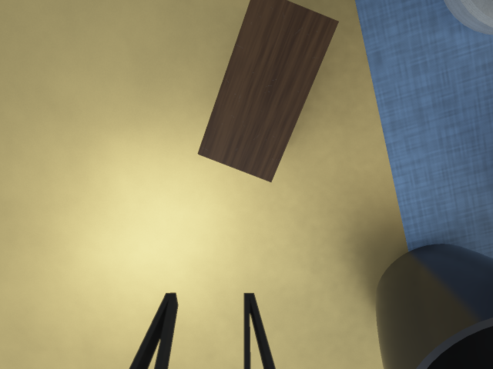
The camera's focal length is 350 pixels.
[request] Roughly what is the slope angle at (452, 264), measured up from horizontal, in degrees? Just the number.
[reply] 80
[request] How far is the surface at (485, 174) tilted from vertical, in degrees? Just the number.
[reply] 90
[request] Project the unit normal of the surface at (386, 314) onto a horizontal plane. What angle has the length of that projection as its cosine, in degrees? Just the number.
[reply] 10
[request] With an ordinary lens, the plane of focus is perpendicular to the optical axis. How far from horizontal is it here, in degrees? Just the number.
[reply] 17
